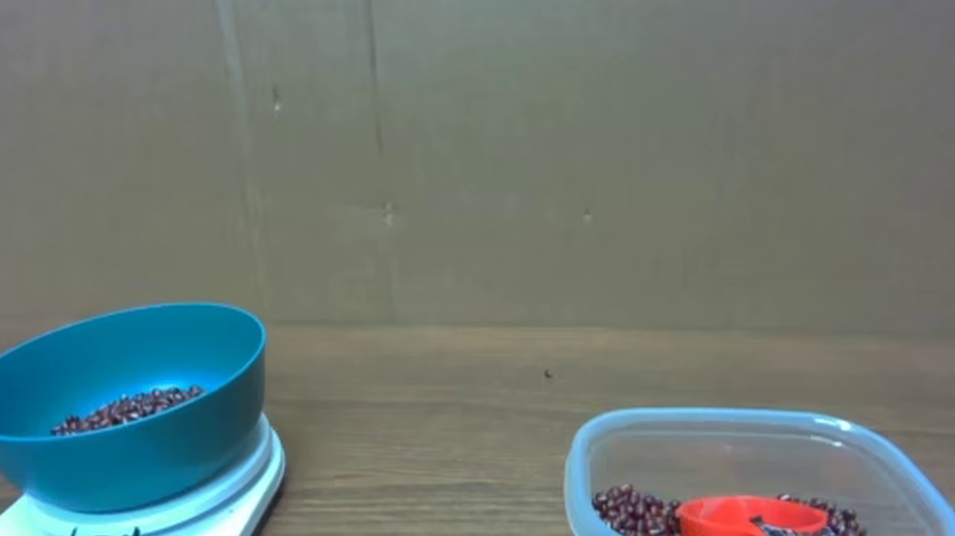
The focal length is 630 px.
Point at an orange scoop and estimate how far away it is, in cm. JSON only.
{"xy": [719, 531], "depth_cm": 27.4}
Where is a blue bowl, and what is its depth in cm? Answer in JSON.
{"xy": [160, 346], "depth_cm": 43.7}
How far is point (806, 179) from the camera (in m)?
0.531
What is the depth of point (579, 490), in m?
0.281
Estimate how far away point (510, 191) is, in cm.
57.7
